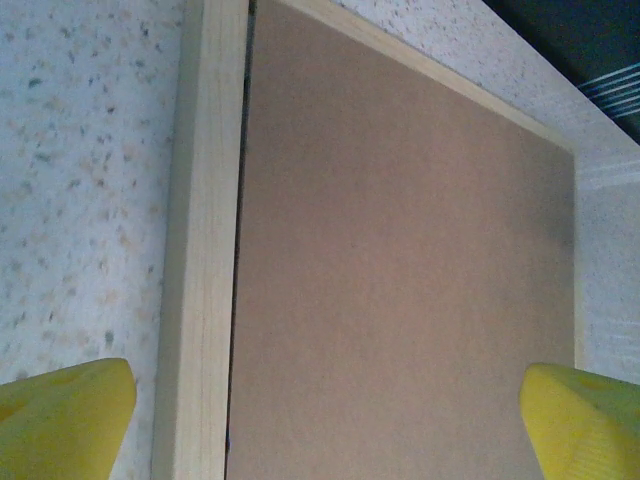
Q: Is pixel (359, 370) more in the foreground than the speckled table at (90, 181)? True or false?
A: False
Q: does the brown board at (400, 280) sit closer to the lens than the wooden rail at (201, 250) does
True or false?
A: False
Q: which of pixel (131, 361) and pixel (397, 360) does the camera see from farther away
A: Pixel (397, 360)
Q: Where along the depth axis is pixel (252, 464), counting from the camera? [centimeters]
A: ~15.8 cm
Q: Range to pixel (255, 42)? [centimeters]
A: ~17.6 cm
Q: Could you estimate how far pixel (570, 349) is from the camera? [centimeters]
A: ~34.8 cm
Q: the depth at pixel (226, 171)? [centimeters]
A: ~16.1 cm
